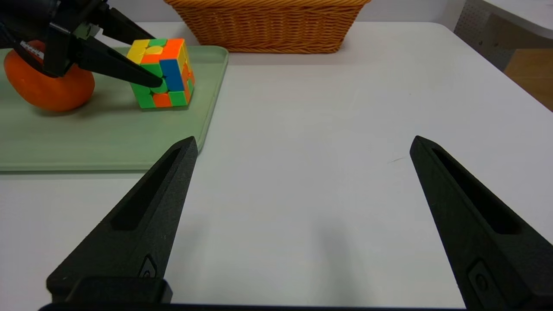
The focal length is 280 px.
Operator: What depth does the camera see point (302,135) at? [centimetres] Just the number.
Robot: 29.7
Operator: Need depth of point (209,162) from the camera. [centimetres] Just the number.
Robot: 26.7
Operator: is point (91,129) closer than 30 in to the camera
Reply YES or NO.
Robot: YES
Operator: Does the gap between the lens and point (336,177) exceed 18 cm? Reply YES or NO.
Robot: YES
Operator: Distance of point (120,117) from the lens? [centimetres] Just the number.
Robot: 32.0
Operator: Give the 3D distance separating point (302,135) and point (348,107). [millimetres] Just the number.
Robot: 80
